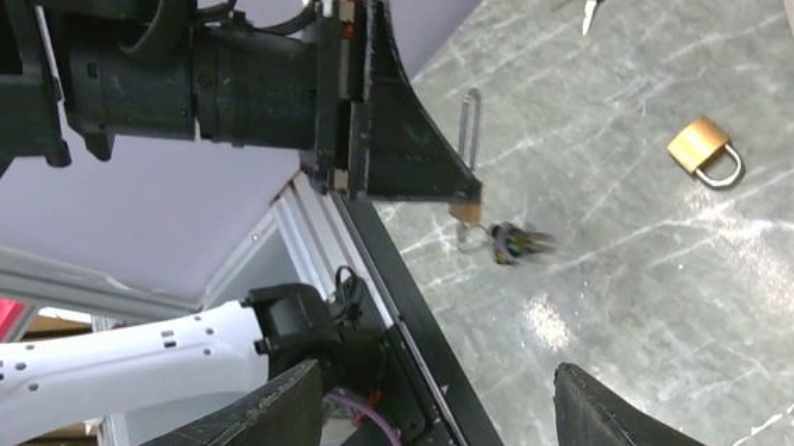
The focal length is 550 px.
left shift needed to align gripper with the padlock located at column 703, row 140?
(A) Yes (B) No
B
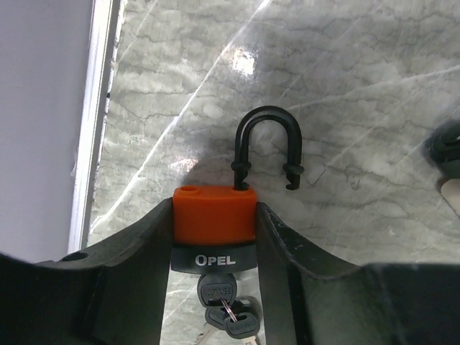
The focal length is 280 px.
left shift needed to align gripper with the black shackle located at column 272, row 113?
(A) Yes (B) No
B
